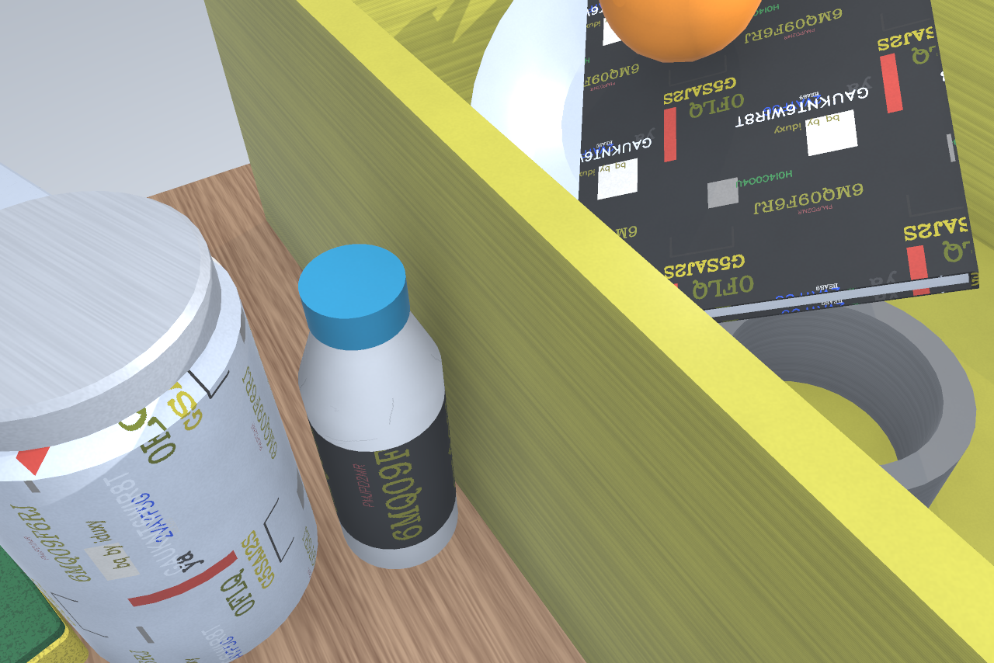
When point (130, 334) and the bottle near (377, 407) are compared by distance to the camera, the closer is point (130, 334).
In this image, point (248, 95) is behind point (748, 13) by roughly 7.0cm.
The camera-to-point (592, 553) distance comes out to 24.8cm.
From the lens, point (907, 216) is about 27.1cm away.
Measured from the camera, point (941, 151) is 27.5cm away.
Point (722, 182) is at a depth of 30.7cm.
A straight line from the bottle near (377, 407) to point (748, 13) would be 18.8cm long.
